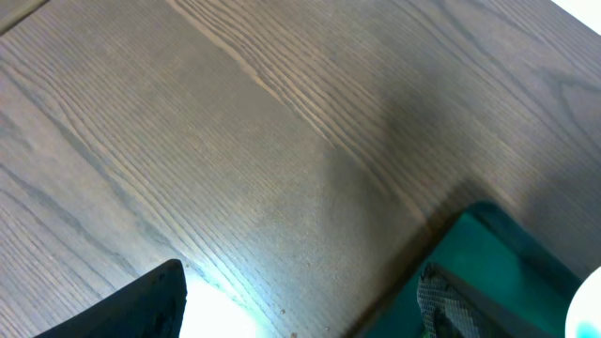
- the point at column 326, row 223 z distance from camera (centimeters): 31.9
- measured depth of the point at column 60, row 211 (centimeters): 31.1
- est. distance the point at column 326, row 223 to the point at column 578, row 259 (centimeters): 27.3
- depth at the point at column 189, row 301 (centimeters): 29.8
- the point at column 84, row 151 depth (from camera) (centimeters): 32.5
- true distance the point at column 432, row 183 to the point at column 292, row 166 (centimeters): 15.4
- depth of the point at column 578, row 259 (centimeters): 32.2
- straight-line distance the point at column 60, row 211 to the point at column 189, row 301 (centimeters): 16.3
